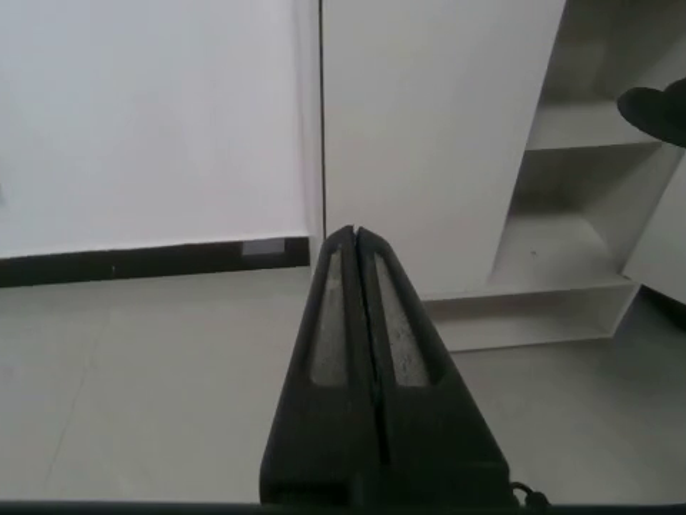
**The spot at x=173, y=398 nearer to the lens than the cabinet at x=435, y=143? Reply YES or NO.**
NO.

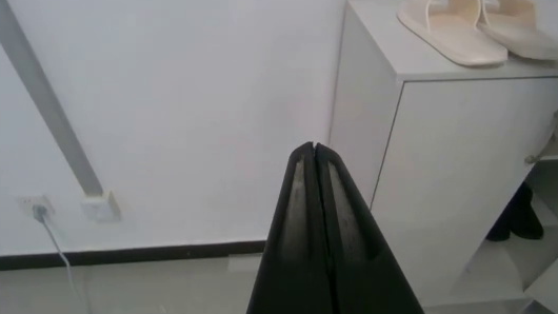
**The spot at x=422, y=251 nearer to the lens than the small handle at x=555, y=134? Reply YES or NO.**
NO.

